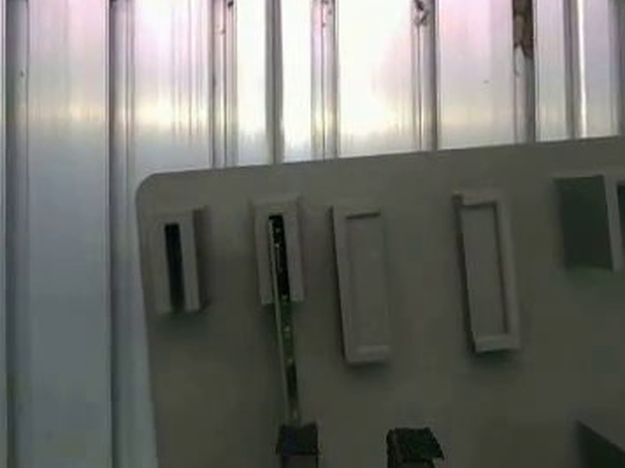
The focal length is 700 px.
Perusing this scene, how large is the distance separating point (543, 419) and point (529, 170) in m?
0.095

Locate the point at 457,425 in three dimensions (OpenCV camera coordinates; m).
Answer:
(0.055, 0.072, 0.268)

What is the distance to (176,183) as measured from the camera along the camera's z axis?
0.260 metres

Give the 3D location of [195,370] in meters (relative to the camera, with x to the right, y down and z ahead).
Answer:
(-0.043, 0.051, 0.263)

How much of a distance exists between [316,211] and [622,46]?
0.143 metres

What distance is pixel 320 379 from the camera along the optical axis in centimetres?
26.4

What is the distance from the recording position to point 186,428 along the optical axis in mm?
263

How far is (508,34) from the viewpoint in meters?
0.273

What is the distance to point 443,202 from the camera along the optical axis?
0.865 feet

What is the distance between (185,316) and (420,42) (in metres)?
0.141

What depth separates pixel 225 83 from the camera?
0.892ft

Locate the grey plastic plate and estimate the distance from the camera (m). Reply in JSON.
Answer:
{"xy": [504, 423], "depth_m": 0.269}

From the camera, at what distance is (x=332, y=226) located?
0.257 m

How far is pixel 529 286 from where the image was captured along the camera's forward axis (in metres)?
0.267

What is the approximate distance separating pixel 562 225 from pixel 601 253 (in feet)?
0.098
